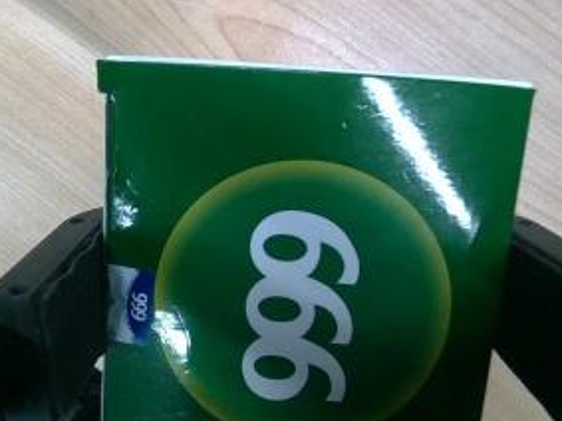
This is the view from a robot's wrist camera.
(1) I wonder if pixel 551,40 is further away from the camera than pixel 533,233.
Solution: Yes
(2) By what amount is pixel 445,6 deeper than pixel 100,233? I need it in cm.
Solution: 6.4
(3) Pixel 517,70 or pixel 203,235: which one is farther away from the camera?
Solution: pixel 517,70
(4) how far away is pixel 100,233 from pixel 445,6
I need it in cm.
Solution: 13.1
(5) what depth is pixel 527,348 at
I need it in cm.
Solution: 7.9
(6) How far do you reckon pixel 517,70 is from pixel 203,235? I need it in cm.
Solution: 12.7
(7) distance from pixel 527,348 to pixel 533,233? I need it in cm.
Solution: 2.1
